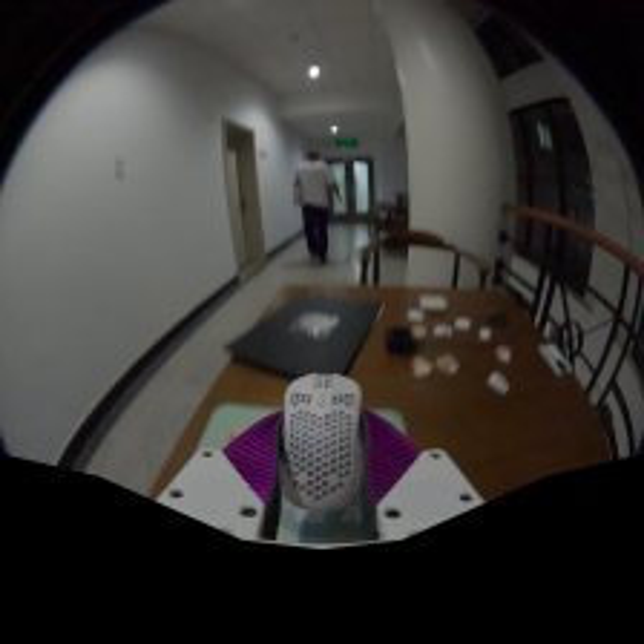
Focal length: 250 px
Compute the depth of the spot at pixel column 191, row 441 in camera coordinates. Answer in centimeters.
27.8 cm.

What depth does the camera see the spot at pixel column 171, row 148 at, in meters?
1.395 m.

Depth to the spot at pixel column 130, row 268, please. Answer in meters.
1.338 m.

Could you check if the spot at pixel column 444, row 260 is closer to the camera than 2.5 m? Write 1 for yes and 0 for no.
1

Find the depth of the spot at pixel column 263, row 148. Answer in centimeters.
311.0 cm.

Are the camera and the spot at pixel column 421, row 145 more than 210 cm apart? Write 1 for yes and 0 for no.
0

